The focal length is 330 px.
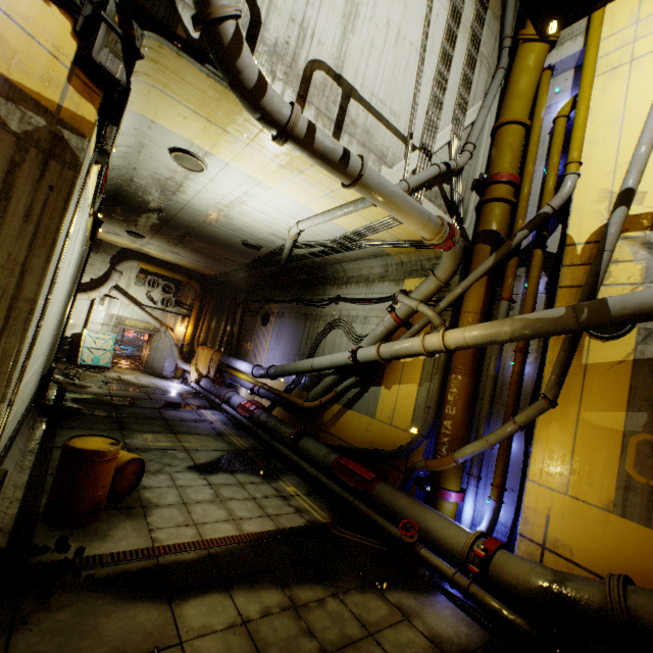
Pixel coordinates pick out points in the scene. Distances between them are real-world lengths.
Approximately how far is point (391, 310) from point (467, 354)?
247 cm

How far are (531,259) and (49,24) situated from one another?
8.93 meters

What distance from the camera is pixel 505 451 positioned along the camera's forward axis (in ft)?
23.1

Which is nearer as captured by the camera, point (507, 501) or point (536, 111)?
point (507, 501)

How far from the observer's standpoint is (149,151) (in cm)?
762

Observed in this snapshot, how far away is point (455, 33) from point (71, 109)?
28.6 feet

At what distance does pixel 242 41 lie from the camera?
431 cm

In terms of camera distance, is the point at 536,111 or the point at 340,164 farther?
the point at 536,111

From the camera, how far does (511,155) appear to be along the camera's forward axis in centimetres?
844

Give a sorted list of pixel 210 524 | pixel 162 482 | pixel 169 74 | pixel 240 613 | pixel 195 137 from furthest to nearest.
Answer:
pixel 162 482 > pixel 195 137 > pixel 210 524 > pixel 169 74 > pixel 240 613

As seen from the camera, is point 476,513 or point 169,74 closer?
point 169,74

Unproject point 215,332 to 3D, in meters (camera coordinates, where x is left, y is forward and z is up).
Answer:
(7.81, 23.05, -0.40)

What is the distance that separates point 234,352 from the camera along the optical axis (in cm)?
1900

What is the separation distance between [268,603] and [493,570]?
3.80 m

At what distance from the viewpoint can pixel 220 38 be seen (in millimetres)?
4164

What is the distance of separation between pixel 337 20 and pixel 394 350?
691 cm

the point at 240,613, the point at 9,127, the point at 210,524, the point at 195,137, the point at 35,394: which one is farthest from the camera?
the point at 35,394

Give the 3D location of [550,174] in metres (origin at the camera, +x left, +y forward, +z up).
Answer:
(-5.29, 7.71, 3.58)

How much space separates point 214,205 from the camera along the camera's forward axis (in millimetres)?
9930

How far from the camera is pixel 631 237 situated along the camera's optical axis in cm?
621

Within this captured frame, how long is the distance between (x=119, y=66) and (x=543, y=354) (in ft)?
28.8

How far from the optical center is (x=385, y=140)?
691 cm

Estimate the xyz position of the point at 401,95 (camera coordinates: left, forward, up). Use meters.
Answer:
(-1.64, 7.13, 5.05)
